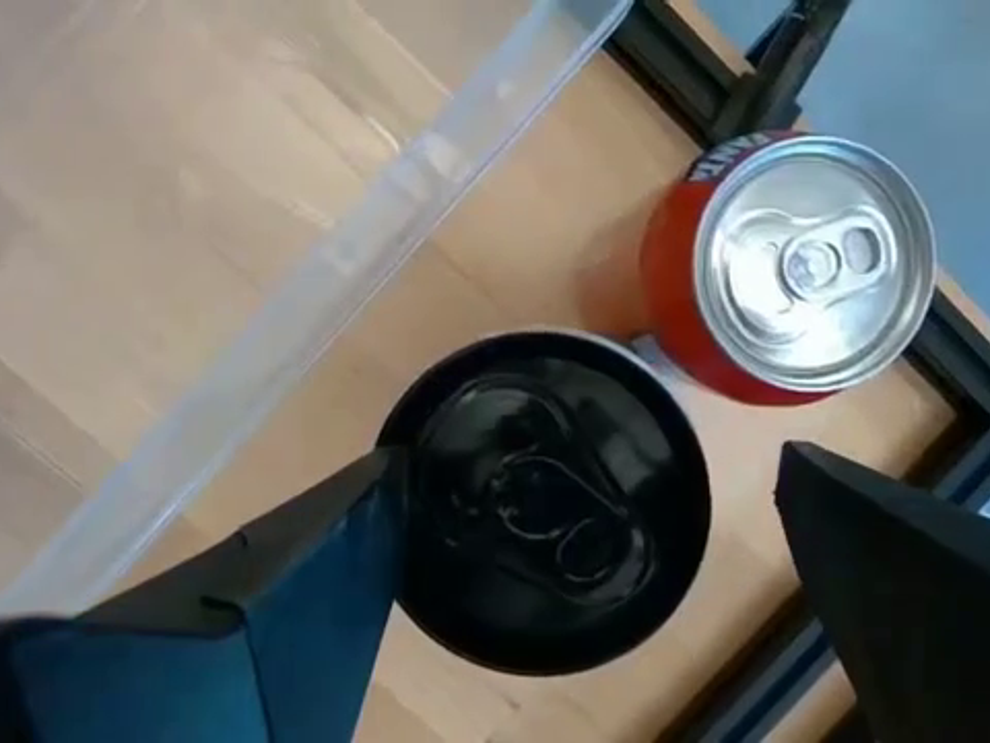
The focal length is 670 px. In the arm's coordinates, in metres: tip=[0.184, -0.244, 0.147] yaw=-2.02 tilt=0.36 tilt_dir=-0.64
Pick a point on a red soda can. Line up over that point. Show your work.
Red soda can: at (807, 259)
Spot straight below the gripper: (588, 485)
Offset right in the image ≈ 0.051 m
Offset up in the image ≈ 0.042 m
Image right, in the arm's axes = (cos(yaw), sin(yaw)) = (cos(-2.02), sin(-2.02)) = (-0.434, -0.901)
Image up, in the arm's axes = (-sin(yaw), cos(yaw)) = (0.901, -0.434)
Move = offset right * image right + offset up * image up = 0.051 * (-0.434, -0.901) + 0.042 * (0.901, -0.434) = (0.016, -0.064) m
Goal = tip + move = (0.184, -0.244) + (0.016, -0.064) = (0.200, -0.308) m
Distance to move = sqrt(0.016^2 + (-0.064)^2) = 0.066 m
Lined up already (within 0.02 m)? 0.066 >= 0.02, so no
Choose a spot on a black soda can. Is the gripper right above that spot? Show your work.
Black soda can: at (545, 502)
Spot straight below the gripper: (588, 485)
Offset right in the image ≈ -0.008 m
Offset up in the image ≈ -0.003 m
Image right, in the arm's axes = (cos(yaw), sin(yaw)) = (cos(-2.02), sin(-2.02)) = (-0.434, -0.901)
Image up, in the arm's axes = (-sin(yaw), cos(yaw)) = (0.901, -0.434)
Move = offset right * image right + offset up * image up = -0.008 * (-0.434, -0.901) + (-0.003) * (0.901, -0.434) = (0.001, 0.009) m
Goal = tip + move = (0.184, -0.244) + (0.001, 0.009) = (0.185, -0.235) m
Distance to move = sqrt(0.001^2 + 0.009^2) = 0.009 m
Lined up (within 0.02 m)? 0.009 < 0.02, so yes
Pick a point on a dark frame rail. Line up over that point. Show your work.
Dark frame rail: at (982, 436)
Spot straight below the gripper: (588, 485)
Offset right in the image ≈ 0.179 m
Offset up in the image ≈ -0.007 m (as if seen from straight overhead; perspective puts the point's pixel above the landing spot)
Image right, in the arm's axes = (cos(yaw), sin(yaw)) = (cos(-2.02), sin(-2.02)) = (-0.434, -0.901)
Image up, in the arm's axes = (-sin(yaw), cos(yaw)) = (0.901, -0.434)
Move = offset right * image right + offset up * image up = 0.179 * (-0.434, -0.901) + (-0.007) * (0.901, -0.434) = (-0.084, -0.158) m
Goal = tip + move = (0.184, -0.244) + (-0.084, -0.158) = (0.100, -0.402) m
Distance to move = sqrt((-0.084)^2 + (-0.158)^2) = 0.179 m
Lined up already (within 0.02 m)? 0.179 >= 0.02, so no
